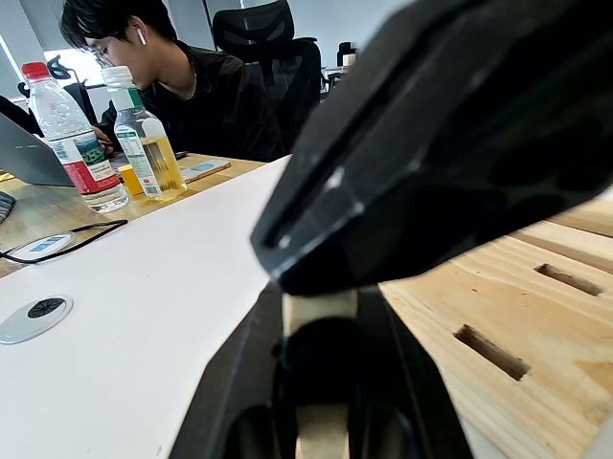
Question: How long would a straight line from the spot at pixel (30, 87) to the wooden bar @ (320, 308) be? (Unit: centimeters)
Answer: The distance is about 57.8 centimeters.

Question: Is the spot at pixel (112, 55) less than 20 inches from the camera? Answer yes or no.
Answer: no

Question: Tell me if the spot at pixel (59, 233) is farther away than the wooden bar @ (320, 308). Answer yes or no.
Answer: yes

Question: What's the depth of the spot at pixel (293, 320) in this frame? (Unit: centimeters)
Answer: Somewhere near 6.1 centimeters.

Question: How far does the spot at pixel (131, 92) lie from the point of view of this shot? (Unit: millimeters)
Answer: The camera is 445 millimeters from the spot at pixel (131, 92).

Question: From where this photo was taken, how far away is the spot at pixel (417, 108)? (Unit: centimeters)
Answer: Its depth is about 4.9 centimeters.

